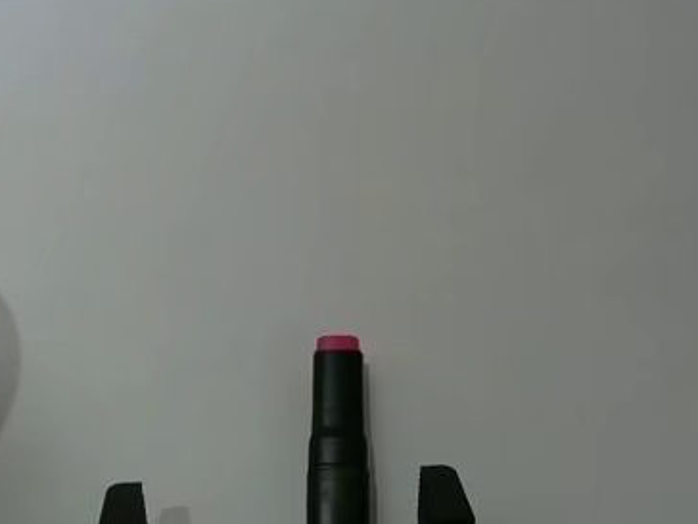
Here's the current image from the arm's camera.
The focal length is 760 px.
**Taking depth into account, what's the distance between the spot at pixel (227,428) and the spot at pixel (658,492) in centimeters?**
12.1

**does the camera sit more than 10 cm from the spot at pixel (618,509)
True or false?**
True

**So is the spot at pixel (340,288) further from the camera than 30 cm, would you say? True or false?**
False

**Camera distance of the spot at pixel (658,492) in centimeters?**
21.3

